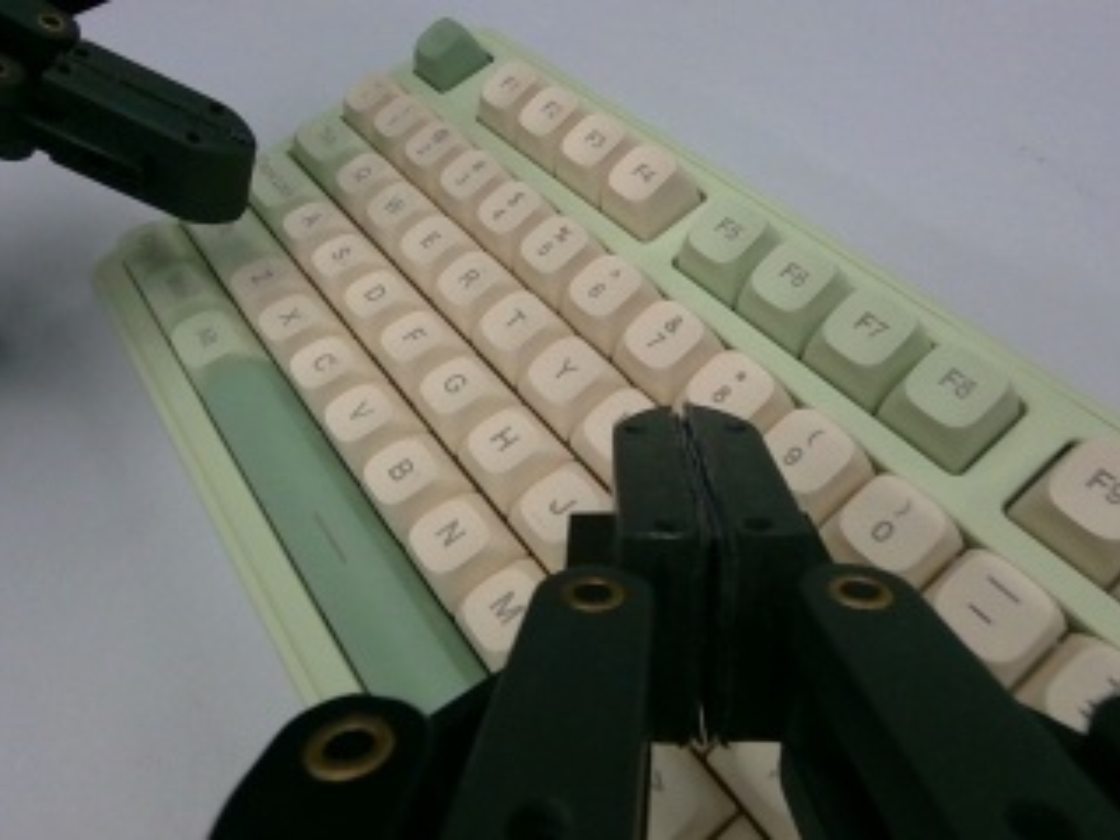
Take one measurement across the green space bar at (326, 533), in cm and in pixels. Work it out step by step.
Real span ≈ 1.8 cm
Endpoints: (291, 557), (370, 505)
Span in pixels = √((370 - 291)² + (557 - 505)²) = 95 px
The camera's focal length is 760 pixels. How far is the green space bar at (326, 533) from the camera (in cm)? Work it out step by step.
Distance from the camera = focal length × real span / span in pixels = 760 × 1.8 / 95 = 14.4 cm
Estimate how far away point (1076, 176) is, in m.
0.208
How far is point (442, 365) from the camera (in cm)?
16.5
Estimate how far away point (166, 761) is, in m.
0.155
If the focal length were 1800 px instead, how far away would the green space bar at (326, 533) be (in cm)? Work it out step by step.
Distance from the camera = focal length × real span / span in pixels = 1800 × 1.8 / 95 = 34.1 cm
